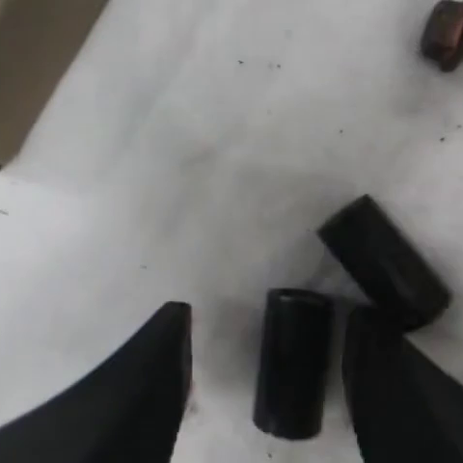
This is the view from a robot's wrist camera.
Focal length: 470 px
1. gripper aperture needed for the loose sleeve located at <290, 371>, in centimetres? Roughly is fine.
2 centimetres
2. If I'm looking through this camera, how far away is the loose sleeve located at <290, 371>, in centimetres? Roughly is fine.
12 centimetres
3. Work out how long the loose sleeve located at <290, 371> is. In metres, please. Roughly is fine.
0.04 metres
